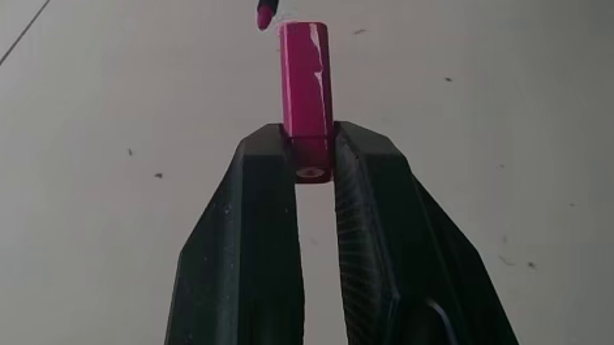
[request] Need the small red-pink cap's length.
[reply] Approximately 0.032m
